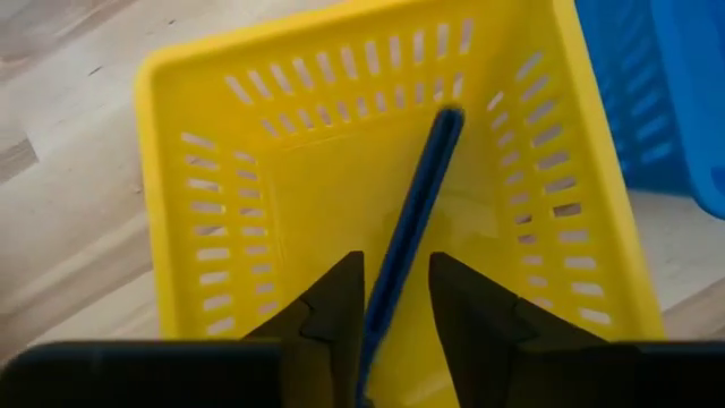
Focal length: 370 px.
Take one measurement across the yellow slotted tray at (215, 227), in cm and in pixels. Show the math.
Physical size ≈ 11.5 cm
Edge pixels: (154, 268), (613, 148)
Apparent size = √((613 - 154)² + (268 - 148)²) = 474 px
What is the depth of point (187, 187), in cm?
10.5
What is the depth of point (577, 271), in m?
0.10
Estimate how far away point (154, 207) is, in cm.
9.5
